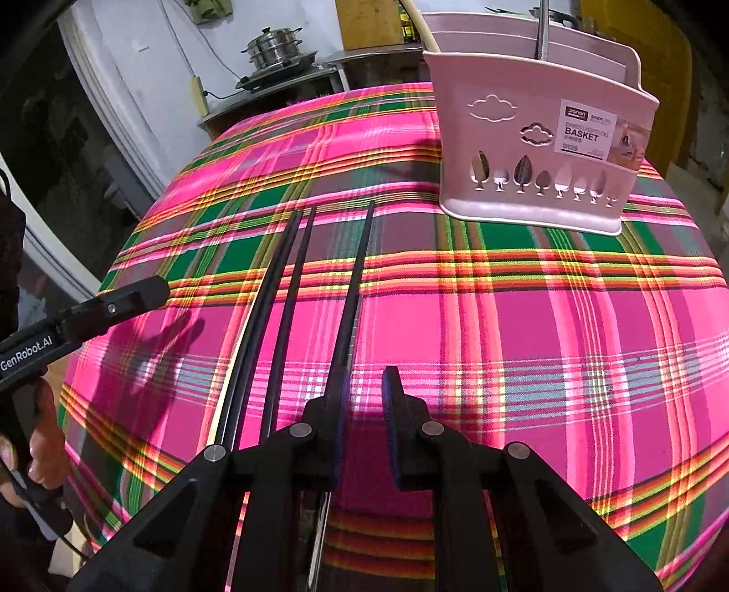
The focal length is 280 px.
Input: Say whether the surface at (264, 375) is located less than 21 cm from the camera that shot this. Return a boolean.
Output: True
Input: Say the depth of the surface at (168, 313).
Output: 20.0 cm.
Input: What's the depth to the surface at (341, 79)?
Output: 88.5 cm.
